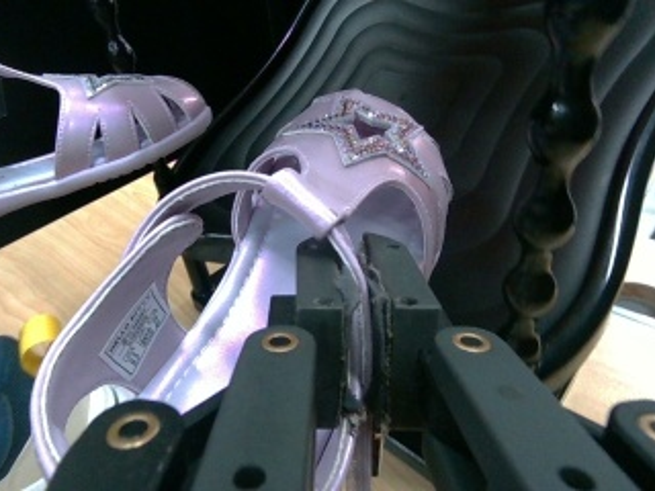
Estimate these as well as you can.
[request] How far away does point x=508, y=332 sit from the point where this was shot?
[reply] around 0.158m
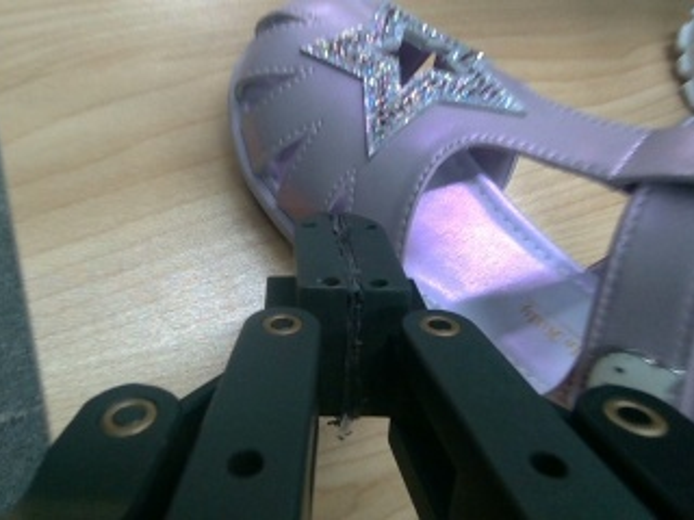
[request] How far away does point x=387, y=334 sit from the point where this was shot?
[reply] around 0.082m
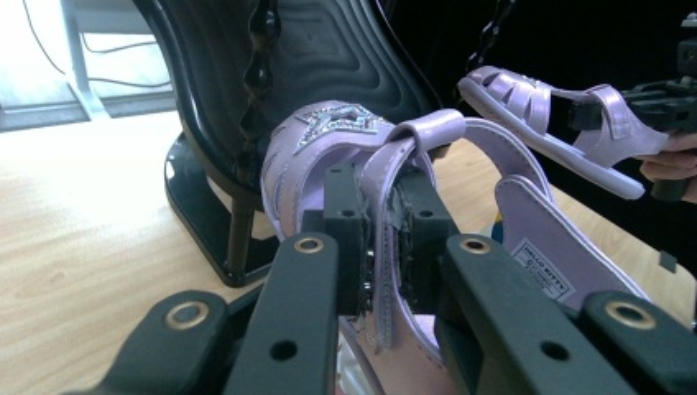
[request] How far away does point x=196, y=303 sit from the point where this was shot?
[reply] around 0.062m
